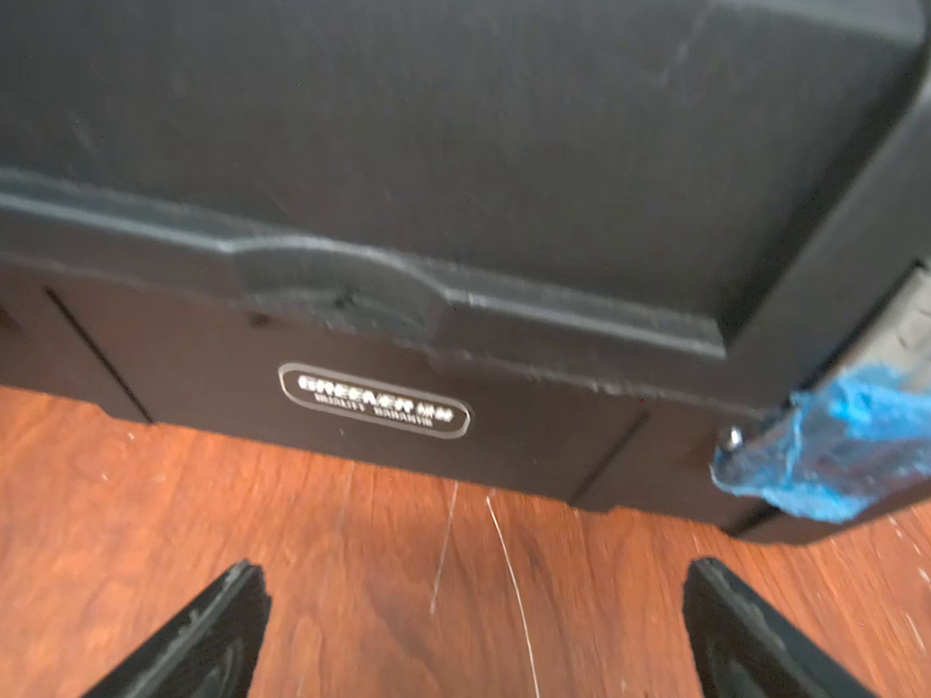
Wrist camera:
(1) Please estimate how far the toolbox located at (482, 120) lies ahead of the gripper tips along its pointing axis.
Solution: 22 mm
(2) Along the gripper frame's vertical axis, how far is the toolbox located at (482, 120) from where the gripper points?
a. 85 mm up
b. 85 mm down
Solution: a
